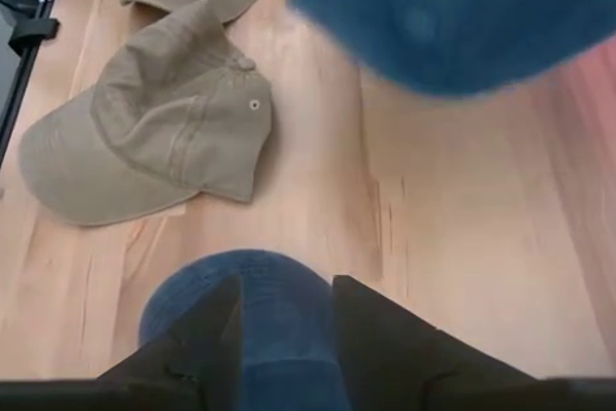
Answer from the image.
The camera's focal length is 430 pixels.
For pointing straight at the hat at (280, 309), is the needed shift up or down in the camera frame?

down

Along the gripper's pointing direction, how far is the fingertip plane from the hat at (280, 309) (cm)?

11.7

